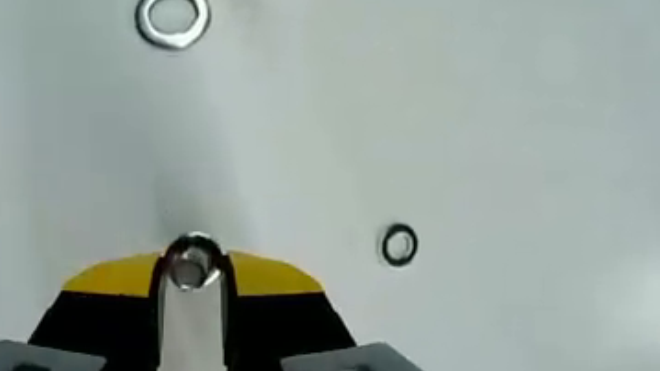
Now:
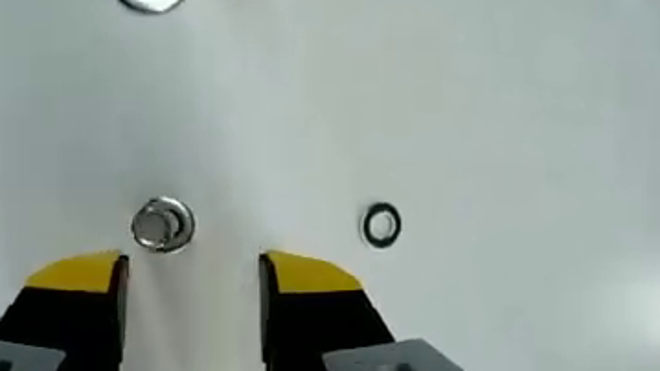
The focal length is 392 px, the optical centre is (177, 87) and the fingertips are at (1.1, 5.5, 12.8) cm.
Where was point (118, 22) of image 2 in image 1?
[141, 58]
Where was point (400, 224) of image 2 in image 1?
[417, 243]
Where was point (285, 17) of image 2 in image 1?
[301, 46]
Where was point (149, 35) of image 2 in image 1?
[172, 70]
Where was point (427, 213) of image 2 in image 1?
[440, 230]
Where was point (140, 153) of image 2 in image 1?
[163, 186]
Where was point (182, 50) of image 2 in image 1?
[204, 82]
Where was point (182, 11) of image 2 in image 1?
[203, 45]
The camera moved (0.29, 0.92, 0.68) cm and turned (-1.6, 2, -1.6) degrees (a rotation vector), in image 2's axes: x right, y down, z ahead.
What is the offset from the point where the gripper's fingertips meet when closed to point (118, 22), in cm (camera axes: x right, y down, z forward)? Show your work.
Match in image 1: (141, 58)
Lens distortion: small
Without the rotation = (141, 58) rotated by (1.6, -2, 1.6) degrees = (128, 46)
Disparity in y = 46 - 22 = 24 px
Pixels from centre = 46 - 87 = -41 px
Depth = (focal length × move down - pixels from centre × move ahead) / disparity = (392 × 0.92 - (-41) × 0.68) / 24 = (360.64 - (-27.88)) / 24 = 388.52 / 24 = 16.2 cm
Right of the camera = (x - centre x) × depth / focal length = (118 - 177) × 16.2 / 392 = -2.4 cm
Down from the camera = (y - centre y) × depth / focal length = (22 - 87) × 16.2 / 392 = -2.7 cm
From the fingertips = (right, down, depth) - fingertips = (-2.4, -2.7, 16.2) - (1.1, 5.5, 12.8) = (-3.5, -8.2, 3.4) cm
Between the fingers? no
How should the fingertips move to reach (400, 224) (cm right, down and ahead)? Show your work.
Match in image 1: (417, 243)
Lens distortion: too large to triangulate
Depth ≈ 13.5 cm
Right of the camera ≈ 9.1 cm
Down from the camera ≈ 5.7 cm
From the fingertips = (right, down, depth) - fingertips = (9.1, 5.7, 13.5) - (1.1, 5.5, 12.8) = (8.0, 0.2, 0.7) cm
Between the fingers? no
